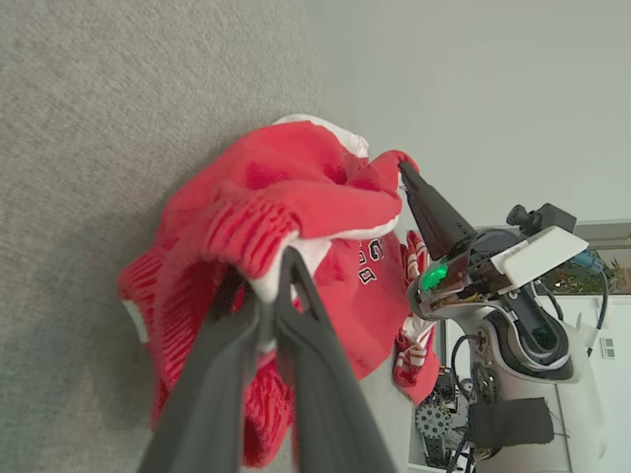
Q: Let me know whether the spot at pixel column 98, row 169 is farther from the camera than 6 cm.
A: Yes.
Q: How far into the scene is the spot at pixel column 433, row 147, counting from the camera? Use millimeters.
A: 938 mm.
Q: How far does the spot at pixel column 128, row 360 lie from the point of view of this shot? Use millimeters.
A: 130 mm.
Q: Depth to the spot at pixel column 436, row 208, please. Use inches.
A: 12.8 in.
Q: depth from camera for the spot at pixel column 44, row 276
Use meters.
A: 0.103 m.
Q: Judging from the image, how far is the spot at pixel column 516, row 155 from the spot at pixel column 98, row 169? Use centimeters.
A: 95.8 cm.
